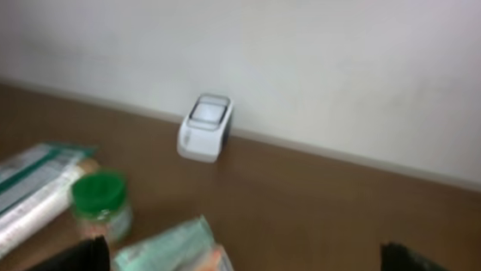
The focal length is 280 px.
The jar — how far ahead of the fingertips along the approach axis (m)?

0.218 m

Looking at the image, is the jar situated on the gripper's left or right?

Left

